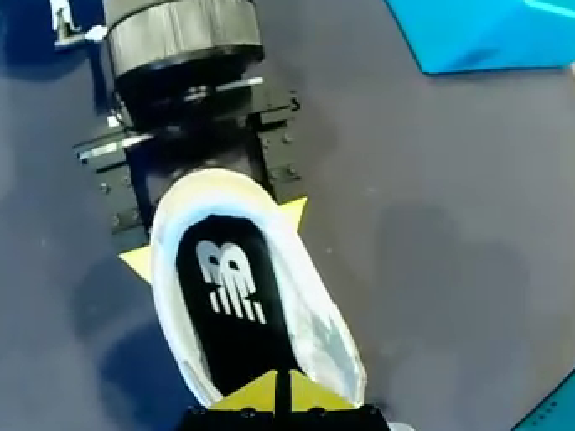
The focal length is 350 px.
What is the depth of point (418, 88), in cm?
29.3
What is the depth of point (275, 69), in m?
0.27
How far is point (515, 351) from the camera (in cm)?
31.2
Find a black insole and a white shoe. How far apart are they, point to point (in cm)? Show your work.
Black insole: pixel (222, 259), depth ≈ 21.2 cm
White shoe: pixel (245, 304), depth ≈ 21.6 cm
Gap across the image ≈ 3.1 cm
Depth gap = 21.6 - 21.2 = 0.4 cm
Straight-line distance = √(gap across the image² + depth gap²) = √(3.1² + 0.4²) = 3.1 cm
